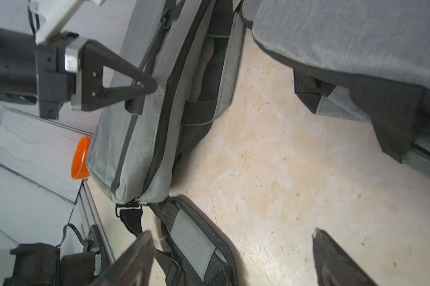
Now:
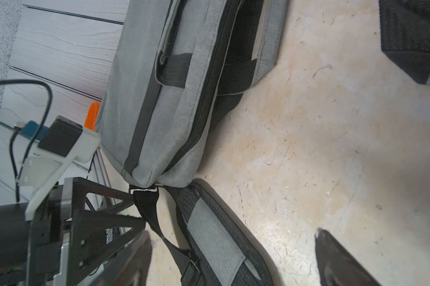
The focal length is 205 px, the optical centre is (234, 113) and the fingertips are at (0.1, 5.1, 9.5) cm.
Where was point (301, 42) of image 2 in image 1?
[250, 85]
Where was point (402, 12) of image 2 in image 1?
[298, 72]
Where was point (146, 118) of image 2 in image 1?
[126, 144]
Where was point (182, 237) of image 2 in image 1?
[166, 244]
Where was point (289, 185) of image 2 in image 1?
[246, 188]
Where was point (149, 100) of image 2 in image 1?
[129, 130]
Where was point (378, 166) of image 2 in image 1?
[296, 167]
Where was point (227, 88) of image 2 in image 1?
[194, 120]
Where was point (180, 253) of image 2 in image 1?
[164, 255]
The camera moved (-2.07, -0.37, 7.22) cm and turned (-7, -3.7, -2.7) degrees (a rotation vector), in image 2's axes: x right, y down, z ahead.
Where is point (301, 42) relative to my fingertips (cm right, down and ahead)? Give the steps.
In image 1: (250, 85)
Lens distortion: small
With the camera's turn undone = (250, 85) rotated by (7, 3.7, 2.7) degrees = (266, 60)
Parallax in x = 266 - 301 = -35 px
Pixels from centre = 266 - 234 = 32 px
Depth = (focal length * move right - pixels from centre * move ahead) / parallax = (205 * (-2.07) - 32 * 7.22) / (-35) = (-424.35 - 231.04) / (-35) = -655.39 / (-35) = 18.7 cm
Right of the camera: about 6.1 cm
Down from the camera: about -6.1 cm
Offset = (right, down, depth) - fingertips = (6.1, -6.1, 18.7) - (0.1, 5.1, 9.5) = (6.0, -11.2, 9.2) cm
Is that point where the fingertips would close? no
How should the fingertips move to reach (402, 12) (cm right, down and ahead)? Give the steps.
In image 1: (298, 72)
Lens distortion: small
With the camera's turn undone = (298, 72) rotated by (7, 3.7, 2.7) degrees = (318, 47)
Parallax in x = 318 - 402 = -84 px
Pixels from centre = 318 - 234 = 84 px
Depth = (focal length * move right - pixels from centre * move ahead) / parallax = (205 * (-2.07) - 84 * 7.22) / (-84) = (-424.35 - 606.48) / (-84) = -1030.83 / (-84) = 12.3 cm
Right of the camera: about 10.1 cm
Down from the camera: about -5.7 cm
Offset = (right, down, depth) - fingertips = (10.1, -5.7, 12.3) - (0.1, 5.1, 9.5) = (10.0, -10.8, 2.8) cm
Is that point where the fingertips would close? no
